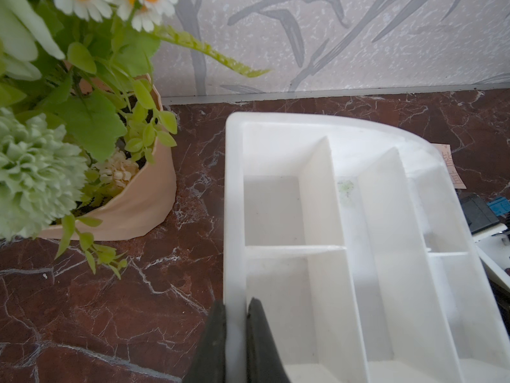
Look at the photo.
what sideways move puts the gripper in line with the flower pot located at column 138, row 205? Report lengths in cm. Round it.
Left: 10 centimeters.
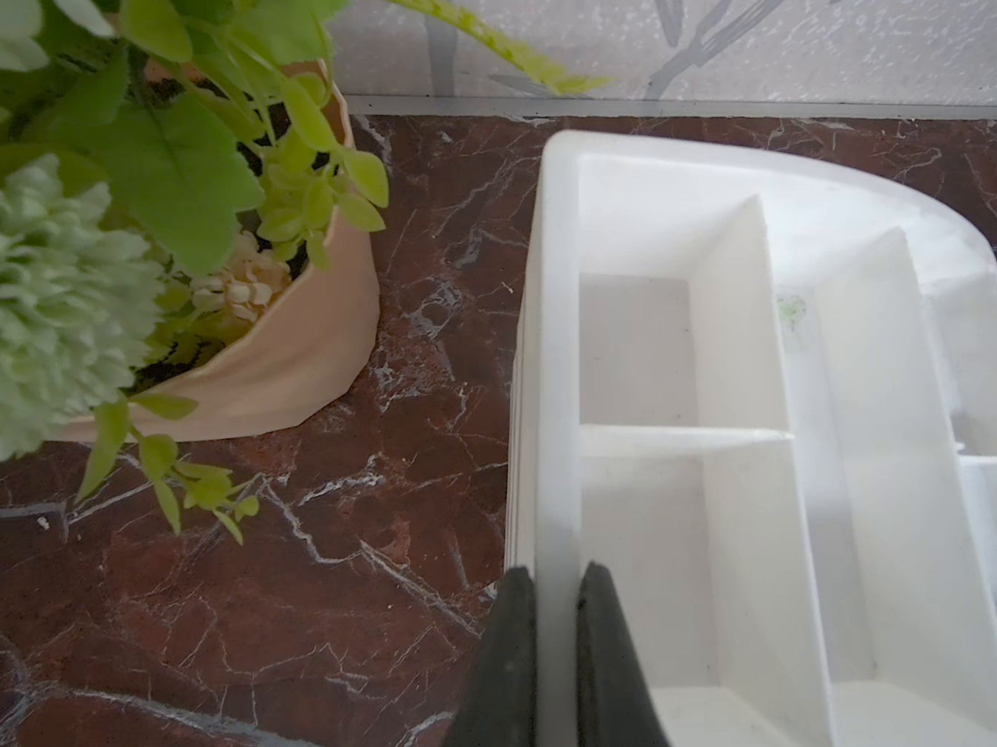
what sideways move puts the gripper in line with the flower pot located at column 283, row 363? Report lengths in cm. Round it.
Left: 12 centimeters.
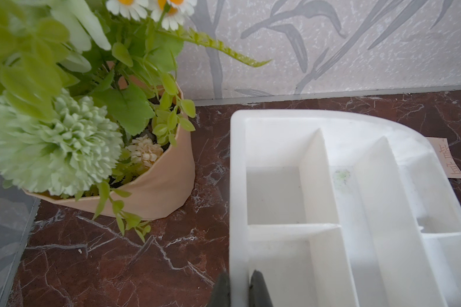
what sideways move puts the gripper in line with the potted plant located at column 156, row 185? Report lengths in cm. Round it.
Left: 10 centimeters.
